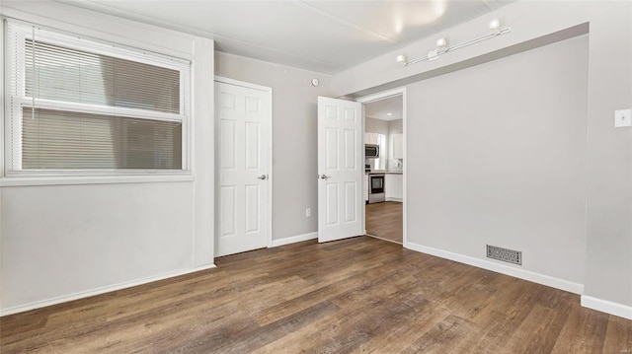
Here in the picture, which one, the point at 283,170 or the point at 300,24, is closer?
the point at 300,24

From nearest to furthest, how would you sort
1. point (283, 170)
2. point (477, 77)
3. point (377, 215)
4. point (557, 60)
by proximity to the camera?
point (557, 60), point (477, 77), point (283, 170), point (377, 215)

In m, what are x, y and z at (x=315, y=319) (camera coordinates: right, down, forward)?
(0.00, 1.00, 1.92)

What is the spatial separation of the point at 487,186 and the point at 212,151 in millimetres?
2939

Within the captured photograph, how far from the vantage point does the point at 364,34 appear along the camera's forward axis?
294 centimetres

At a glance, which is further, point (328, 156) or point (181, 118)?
point (328, 156)

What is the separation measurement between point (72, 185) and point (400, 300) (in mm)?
2872

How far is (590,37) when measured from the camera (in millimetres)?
2045

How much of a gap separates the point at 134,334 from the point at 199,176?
1537mm

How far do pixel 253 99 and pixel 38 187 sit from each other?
2.24 m

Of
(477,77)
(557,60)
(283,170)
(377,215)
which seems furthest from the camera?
(377,215)

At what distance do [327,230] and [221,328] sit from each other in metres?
2.26

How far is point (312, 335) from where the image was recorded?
68.5 inches

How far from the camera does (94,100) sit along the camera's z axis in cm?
240

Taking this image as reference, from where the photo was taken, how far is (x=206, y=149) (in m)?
2.94

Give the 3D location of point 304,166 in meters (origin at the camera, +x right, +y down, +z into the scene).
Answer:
(-0.17, -0.16, 4.03)

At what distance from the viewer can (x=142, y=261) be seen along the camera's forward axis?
261cm

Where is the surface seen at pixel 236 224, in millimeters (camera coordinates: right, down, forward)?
(-1002, 598, 3455)

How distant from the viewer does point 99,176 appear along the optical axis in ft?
7.96

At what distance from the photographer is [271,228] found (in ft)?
12.2

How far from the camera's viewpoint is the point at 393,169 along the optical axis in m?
8.74

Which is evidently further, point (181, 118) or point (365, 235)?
point (365, 235)

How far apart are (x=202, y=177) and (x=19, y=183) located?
53.3 inches
